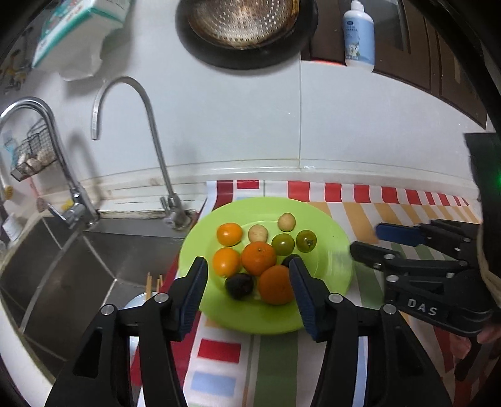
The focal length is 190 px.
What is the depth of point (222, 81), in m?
0.265
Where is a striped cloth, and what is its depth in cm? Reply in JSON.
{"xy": [230, 368], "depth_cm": 13.6}
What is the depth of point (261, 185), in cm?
35.8
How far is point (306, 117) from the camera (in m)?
0.293
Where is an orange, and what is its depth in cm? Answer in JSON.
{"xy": [258, 255], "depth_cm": 20.4}
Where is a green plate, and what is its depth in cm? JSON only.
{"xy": [329, 262], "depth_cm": 21.6}
